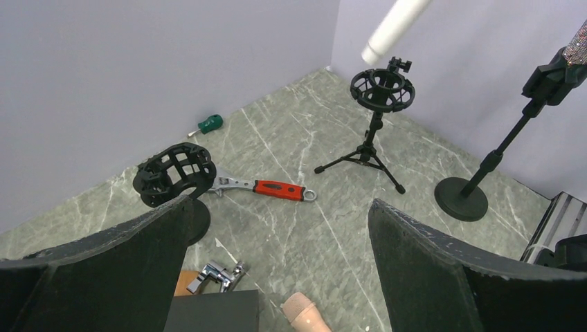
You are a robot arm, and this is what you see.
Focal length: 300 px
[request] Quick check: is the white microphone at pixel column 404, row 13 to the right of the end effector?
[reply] Yes.
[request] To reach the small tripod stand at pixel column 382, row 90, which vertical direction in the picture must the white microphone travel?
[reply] Down.
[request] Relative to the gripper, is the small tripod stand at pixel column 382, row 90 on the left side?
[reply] No.
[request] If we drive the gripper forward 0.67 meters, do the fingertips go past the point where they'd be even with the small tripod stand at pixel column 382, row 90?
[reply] Yes.
